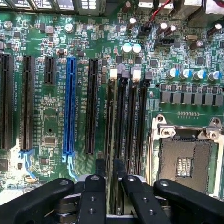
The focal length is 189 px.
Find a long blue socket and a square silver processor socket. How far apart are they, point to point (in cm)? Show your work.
Long blue socket: at (69, 105), depth ≈ 17.5 cm
Square silver processor socket: at (188, 161), depth ≈ 18.5 cm
Difference in the image plane ≈ 12.9 cm
Depth difference = 18.5 - 17.5 = 1.0 cm
Distance = √(difference in the image plane² + depth difference²) = √(12.9² + 1.0²) = 12.9 cm
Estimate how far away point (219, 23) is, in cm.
17.8
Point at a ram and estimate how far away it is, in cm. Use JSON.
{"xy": [111, 133], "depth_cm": 18.1}
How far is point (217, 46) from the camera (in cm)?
18.0
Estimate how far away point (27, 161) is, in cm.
17.1
